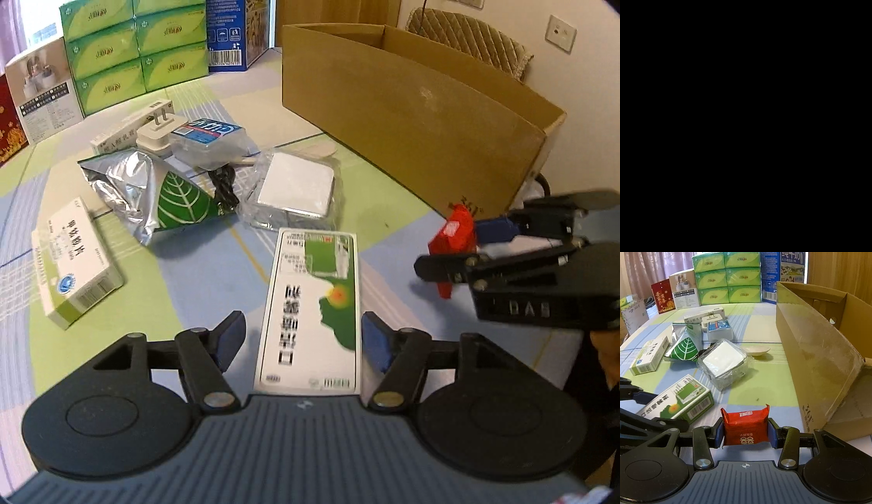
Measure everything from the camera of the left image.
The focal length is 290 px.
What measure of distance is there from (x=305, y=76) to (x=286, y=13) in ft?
1.534

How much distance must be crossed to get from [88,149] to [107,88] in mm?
166

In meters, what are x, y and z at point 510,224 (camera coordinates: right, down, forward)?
(0.140, -0.016, 0.161)

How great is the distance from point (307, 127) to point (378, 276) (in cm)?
23.3

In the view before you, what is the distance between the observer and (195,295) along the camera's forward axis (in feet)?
0.651

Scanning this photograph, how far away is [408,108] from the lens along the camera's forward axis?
0.231 metres

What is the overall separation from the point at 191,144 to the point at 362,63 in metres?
0.190

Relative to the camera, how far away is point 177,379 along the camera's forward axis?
0.154m

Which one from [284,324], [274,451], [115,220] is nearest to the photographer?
[274,451]

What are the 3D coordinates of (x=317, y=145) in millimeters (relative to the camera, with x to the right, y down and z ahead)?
(16, -122, 333)

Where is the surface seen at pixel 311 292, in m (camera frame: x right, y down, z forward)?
(0.004, 0.027, 0.170)

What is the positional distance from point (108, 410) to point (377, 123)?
0.303 meters

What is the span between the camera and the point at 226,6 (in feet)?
1.272

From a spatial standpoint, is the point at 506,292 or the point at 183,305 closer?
the point at 506,292

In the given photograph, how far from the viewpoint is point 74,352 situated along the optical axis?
0.156 m

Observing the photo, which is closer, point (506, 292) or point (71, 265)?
point (506, 292)

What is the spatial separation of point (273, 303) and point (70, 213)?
22.1 cm

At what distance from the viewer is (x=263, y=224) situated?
0.786 feet

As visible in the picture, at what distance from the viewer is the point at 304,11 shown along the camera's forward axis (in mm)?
591

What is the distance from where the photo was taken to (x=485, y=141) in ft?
0.611

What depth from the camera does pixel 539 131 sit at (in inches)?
5.62

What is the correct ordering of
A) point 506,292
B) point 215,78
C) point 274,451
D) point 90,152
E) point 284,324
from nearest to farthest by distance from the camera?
point 274,451 < point 506,292 < point 284,324 < point 90,152 < point 215,78

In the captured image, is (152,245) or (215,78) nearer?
(152,245)
